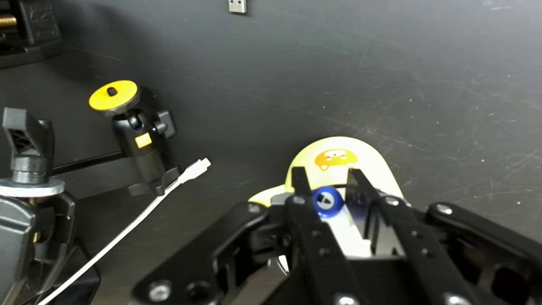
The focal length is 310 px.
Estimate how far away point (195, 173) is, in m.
0.281
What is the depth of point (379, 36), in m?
0.220
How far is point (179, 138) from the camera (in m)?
0.275
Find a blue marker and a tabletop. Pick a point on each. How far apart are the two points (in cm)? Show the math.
Blue marker: pixel (328, 201), depth ≈ 16.7 cm
Tabletop: pixel (254, 106), depth ≈ 25.4 cm
Offset across the image ≈ 7.8 cm
Depth offset = 25.4 - 16.7 = 8.7 cm
Total distance = √(offset across the image² + depth offset²) = √(7.8² + 8.7²) = 11.7 cm
